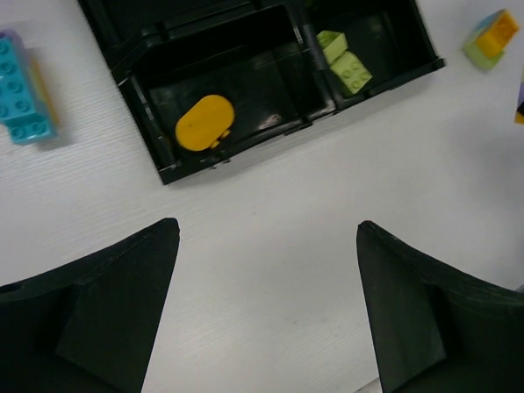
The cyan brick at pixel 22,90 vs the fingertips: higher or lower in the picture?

higher

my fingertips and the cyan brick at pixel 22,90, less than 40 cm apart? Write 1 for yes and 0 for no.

1

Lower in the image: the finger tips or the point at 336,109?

the finger tips

